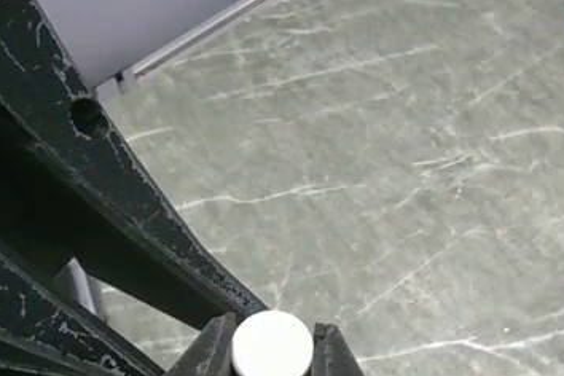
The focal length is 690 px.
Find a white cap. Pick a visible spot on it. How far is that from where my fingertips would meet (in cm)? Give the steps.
Where the fingertips would meet: at (275, 335), depth ≈ 14.9 cm
White cap: at (273, 338), depth ≈ 12.9 cm
Ahead = object depth − fingertip depth = 12.9 − 14.9 = -2.0 cm
Right of the fingertips ≈ 0.0 cm
Down from the fingertips ≈ -0.2 cm
Total distance = √(ahead² + right² + down²) = √((-2.0)² + 0.0² + (-0.2)²) = 2.0 cm
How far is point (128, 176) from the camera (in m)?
0.151
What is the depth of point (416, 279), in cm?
45.2
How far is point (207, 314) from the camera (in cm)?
16.8
